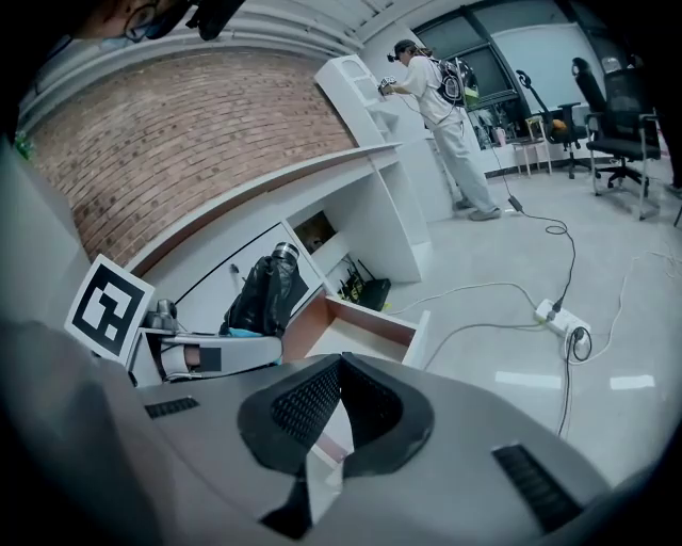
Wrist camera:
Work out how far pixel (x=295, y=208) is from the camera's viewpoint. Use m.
0.392

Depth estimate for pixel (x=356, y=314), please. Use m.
0.410

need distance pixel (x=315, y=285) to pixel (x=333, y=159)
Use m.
0.353

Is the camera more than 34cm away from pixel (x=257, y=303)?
No.

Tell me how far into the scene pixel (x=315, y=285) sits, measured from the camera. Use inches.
16.4

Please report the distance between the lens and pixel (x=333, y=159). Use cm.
39.3

